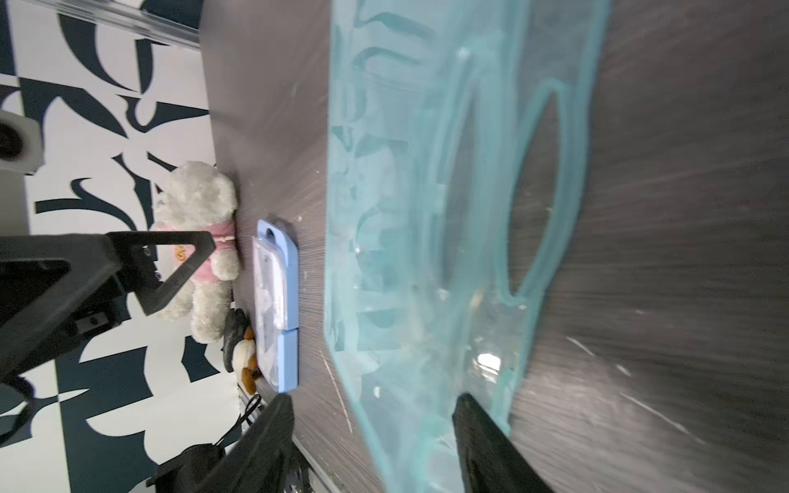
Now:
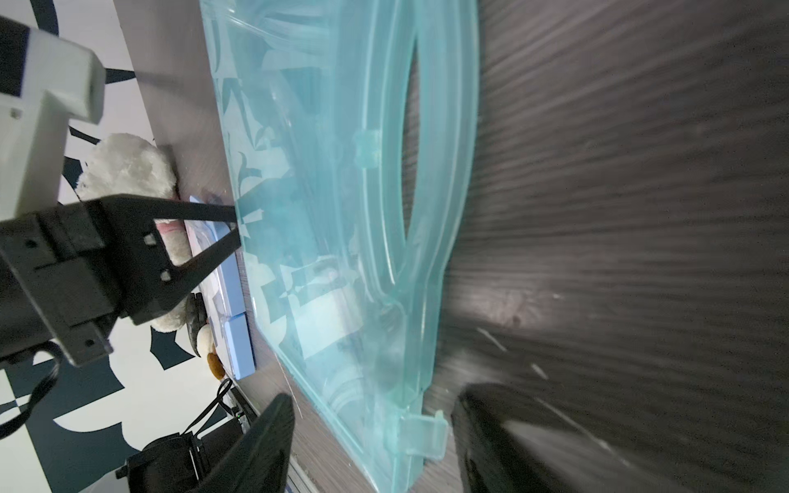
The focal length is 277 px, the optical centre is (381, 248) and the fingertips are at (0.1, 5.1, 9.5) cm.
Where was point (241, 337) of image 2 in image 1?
[290, 351]
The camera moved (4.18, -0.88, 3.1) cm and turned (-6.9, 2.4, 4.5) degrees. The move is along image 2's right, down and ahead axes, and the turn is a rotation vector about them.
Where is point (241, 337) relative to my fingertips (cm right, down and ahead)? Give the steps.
In image 1: (290, 351)
Lens distortion: small
With the camera's turn undone = (290, 351) rotated by (6.9, -2.4, -4.5) degrees = (288, 323)
Parallax in x = 288 − 241 = 47 px
Pixels from centre = 288 − 381 = -93 px
Depth = (focal length × move right − pixels from centre × move ahead) / parallax = (277 × 4.18 − (-93) × 3.1) / 47 = (1157.86 − (-288.3)) / 47 = 1446.16 / 47 = 30.8 cm
Right of the camera ≈ -15.5 cm
Down from the camera ≈ 9.3 cm
Offset = (right, down, depth) − fingertips = (-15.5, 9.3, 30.8) − (0.1, 5.1, 9.5) = (-15.6, 4.2, 21.3) cm
Would closing now pinch that exact spot? no
